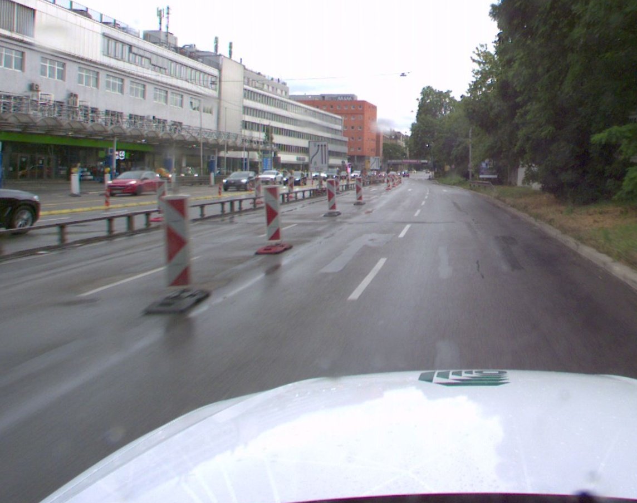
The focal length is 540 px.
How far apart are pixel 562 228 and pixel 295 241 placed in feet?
19.9

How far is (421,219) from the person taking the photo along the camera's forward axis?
651 inches

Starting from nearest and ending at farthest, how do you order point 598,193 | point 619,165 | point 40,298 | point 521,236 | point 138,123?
point 40,298 → point 521,236 → point 619,165 → point 598,193 → point 138,123

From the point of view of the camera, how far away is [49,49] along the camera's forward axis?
188 feet

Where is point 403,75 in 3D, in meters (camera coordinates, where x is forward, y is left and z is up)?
(40.62, -6.72, 13.49)

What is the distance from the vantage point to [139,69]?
69.9 metres

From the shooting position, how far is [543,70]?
55.3 ft

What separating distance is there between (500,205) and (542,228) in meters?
9.95

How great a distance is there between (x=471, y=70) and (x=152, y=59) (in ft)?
148

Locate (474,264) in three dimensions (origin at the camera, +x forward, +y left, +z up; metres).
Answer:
(8.57, -2.58, -0.23)

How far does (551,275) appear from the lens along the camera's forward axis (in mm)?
7403

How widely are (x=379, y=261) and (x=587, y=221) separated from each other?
623cm

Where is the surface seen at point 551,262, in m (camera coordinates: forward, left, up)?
(8.22, -3.78, -0.24)

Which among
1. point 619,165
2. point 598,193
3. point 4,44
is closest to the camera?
point 619,165

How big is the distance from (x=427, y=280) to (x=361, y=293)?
3.49 feet

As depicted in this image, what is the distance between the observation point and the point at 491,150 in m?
36.7

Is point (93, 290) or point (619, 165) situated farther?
point (619, 165)

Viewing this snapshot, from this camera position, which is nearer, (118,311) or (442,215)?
(118,311)

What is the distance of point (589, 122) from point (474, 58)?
26022mm

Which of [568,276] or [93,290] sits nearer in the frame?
[568,276]

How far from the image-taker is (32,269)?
34.3ft

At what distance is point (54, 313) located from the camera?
705cm

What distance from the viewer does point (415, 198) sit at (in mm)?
27958
